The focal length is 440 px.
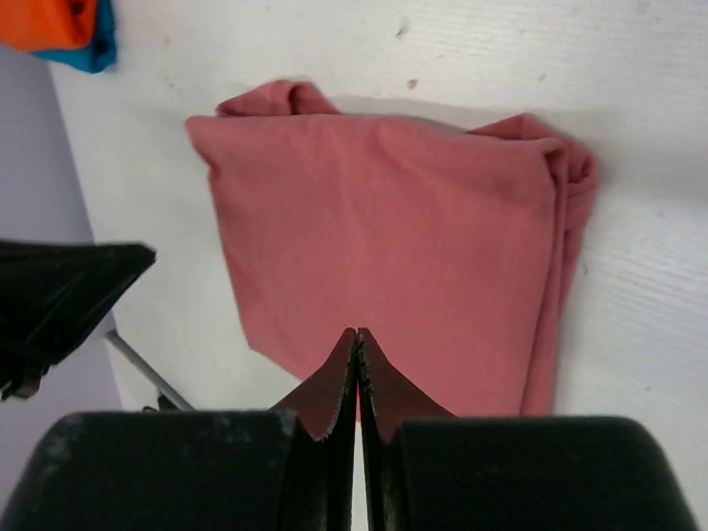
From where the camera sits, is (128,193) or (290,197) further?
(128,193)

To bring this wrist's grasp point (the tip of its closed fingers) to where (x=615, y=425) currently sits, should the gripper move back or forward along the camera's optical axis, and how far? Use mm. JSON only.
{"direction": "back", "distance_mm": 116}

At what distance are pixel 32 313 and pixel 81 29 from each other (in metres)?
0.31

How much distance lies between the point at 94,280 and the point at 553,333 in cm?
24.8

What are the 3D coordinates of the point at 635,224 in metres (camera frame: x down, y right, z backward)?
(-0.021, 0.118, -0.187)

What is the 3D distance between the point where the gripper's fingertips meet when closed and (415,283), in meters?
0.11

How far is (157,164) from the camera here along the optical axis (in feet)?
1.48

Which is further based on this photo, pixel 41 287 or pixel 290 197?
pixel 290 197

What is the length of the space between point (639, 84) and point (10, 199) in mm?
763

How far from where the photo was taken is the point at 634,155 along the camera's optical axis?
179mm

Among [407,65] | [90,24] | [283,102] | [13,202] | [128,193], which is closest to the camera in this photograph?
[407,65]

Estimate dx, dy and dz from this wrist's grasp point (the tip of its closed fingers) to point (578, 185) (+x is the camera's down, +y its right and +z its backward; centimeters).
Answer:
(-5.5, 9.4, -3.7)

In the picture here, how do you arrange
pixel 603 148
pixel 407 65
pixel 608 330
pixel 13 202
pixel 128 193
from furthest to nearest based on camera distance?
pixel 13 202, pixel 128 193, pixel 407 65, pixel 608 330, pixel 603 148

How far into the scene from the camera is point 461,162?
211 millimetres

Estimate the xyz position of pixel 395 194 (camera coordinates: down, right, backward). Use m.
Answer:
(-0.044, 0.018, -0.244)

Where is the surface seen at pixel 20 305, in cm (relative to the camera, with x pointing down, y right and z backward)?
(1.8, -18.5, -23.2)

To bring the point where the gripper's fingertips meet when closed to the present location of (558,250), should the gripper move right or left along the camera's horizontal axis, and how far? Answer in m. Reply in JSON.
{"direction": "right", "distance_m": 0.090}

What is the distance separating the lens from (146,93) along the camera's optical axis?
41.8 centimetres

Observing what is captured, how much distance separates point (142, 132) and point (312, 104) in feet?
0.87

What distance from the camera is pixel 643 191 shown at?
181 mm

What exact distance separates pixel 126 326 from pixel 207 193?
17.17 inches

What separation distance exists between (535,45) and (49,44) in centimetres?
46.9

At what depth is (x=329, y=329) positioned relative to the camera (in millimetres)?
316

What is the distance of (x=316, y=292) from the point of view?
312 mm

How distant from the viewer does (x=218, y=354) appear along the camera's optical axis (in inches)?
20.40

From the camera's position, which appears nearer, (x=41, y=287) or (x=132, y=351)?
(x=41, y=287)

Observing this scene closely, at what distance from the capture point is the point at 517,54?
195mm
